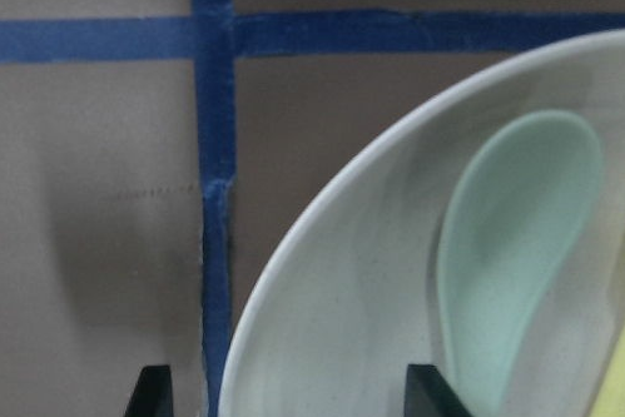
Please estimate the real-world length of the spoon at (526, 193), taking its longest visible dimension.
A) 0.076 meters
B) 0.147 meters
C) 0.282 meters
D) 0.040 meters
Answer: A
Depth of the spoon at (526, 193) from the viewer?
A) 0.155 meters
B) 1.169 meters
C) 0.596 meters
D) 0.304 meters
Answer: A
